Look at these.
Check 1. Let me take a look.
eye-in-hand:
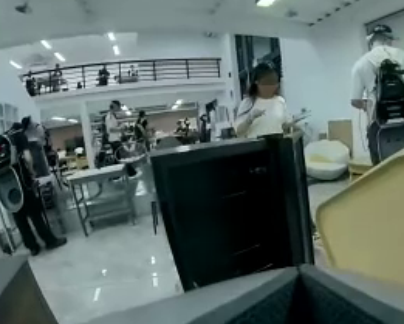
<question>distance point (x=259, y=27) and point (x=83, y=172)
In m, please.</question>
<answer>3.57</answer>
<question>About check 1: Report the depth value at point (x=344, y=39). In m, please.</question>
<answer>3.12</answer>
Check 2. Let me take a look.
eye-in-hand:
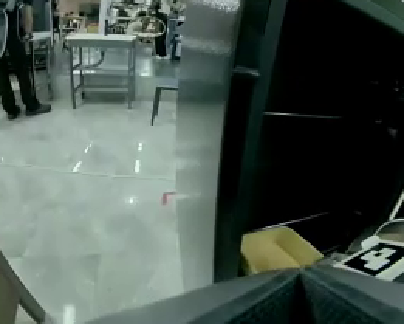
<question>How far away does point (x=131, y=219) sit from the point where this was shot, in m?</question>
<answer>1.38</answer>
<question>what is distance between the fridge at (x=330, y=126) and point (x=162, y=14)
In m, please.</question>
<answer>4.33</answer>
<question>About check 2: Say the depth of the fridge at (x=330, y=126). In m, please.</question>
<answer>0.35</answer>
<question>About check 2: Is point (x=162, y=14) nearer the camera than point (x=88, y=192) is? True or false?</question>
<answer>false</answer>
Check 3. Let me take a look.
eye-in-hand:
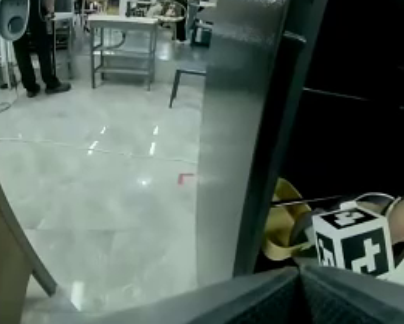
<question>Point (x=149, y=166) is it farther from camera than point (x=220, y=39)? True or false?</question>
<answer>true</answer>
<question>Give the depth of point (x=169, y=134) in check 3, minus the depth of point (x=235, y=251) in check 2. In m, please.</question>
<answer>1.74</answer>
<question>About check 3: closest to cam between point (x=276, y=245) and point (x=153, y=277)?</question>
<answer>point (x=276, y=245)</answer>
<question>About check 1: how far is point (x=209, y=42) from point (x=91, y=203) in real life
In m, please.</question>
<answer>4.15</answer>
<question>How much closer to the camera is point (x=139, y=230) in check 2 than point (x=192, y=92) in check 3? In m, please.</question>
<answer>1.55</answer>
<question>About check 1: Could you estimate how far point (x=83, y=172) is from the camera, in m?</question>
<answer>3.30</answer>
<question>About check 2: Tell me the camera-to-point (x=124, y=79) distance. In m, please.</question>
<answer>2.92</answer>
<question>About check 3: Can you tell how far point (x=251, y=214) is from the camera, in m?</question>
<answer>0.27</answer>
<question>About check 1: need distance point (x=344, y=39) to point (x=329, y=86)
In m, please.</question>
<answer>0.90</answer>
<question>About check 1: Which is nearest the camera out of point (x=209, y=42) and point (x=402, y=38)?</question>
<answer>point (x=402, y=38)</answer>
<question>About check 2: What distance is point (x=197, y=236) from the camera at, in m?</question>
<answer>0.36</answer>
